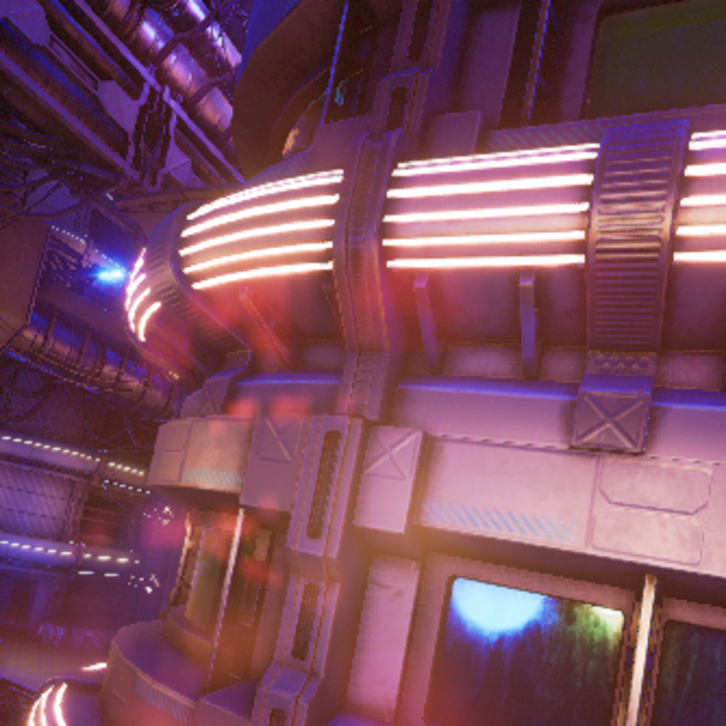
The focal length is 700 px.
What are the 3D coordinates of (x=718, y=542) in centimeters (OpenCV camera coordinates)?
(202, 108, 437)

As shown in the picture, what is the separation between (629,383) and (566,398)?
371 millimetres

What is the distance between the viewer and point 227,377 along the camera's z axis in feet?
20.2

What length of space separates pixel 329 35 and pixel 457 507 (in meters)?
4.93

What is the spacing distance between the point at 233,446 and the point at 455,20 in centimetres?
386

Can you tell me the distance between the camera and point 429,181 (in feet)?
15.8

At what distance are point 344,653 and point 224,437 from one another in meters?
2.02

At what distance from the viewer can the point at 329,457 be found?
506 cm

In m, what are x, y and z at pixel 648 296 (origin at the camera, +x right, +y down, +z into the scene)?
(1.61, -0.34, 4.52)

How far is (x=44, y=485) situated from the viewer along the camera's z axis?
30.5m

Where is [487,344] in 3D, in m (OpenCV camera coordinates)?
(0.86, -0.09, 5.38)

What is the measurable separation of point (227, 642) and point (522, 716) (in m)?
2.63

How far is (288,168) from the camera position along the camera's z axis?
6.44 m

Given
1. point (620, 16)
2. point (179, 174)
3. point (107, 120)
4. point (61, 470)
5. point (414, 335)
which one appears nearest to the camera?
point (414, 335)

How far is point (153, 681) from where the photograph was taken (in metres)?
5.39

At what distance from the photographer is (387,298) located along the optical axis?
5.03m

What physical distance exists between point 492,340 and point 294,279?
1.51 metres

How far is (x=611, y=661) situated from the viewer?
194 inches

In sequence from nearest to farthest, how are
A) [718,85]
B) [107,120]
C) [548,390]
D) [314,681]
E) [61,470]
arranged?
[314,681], [548,390], [718,85], [107,120], [61,470]

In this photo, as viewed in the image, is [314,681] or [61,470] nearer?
[314,681]

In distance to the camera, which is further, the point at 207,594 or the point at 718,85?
the point at 207,594

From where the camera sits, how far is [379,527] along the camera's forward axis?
489 centimetres

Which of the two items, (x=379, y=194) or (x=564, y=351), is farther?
(x=564, y=351)
